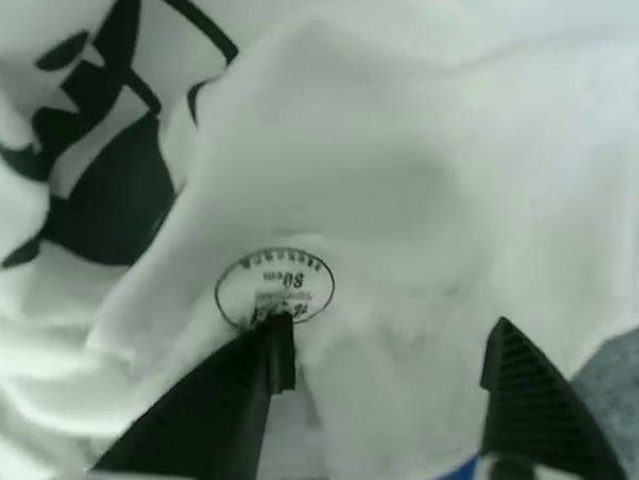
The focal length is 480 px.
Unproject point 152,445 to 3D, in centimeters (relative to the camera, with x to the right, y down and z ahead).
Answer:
(-3.3, 4.0, 9.5)

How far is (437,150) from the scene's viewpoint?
0.504ft

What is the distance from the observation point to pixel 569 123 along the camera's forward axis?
153 millimetres

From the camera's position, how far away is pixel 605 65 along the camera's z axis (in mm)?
148

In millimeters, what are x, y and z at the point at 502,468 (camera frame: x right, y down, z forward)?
(33, 41, 86)

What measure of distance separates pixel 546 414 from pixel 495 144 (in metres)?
0.087

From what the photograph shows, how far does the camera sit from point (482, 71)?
14.9 cm

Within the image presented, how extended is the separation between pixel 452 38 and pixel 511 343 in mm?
90

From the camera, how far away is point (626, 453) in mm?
188

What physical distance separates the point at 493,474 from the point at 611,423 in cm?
13.0

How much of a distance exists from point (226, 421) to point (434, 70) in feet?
0.374

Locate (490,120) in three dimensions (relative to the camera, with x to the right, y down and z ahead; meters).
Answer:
(0.054, -0.038, 0.153)

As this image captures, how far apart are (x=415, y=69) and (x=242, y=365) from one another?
99 millimetres

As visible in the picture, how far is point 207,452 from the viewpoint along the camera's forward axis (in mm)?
96

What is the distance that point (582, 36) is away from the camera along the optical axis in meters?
0.146

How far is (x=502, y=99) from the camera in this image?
151mm

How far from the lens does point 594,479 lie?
0.085 metres
